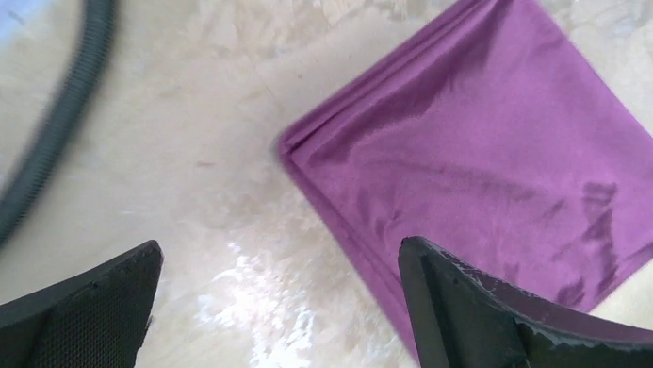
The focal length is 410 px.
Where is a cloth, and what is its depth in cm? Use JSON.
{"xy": [477, 150], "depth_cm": 33.0}
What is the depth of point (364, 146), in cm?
32.8
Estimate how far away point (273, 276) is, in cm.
32.3
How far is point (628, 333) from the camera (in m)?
0.072
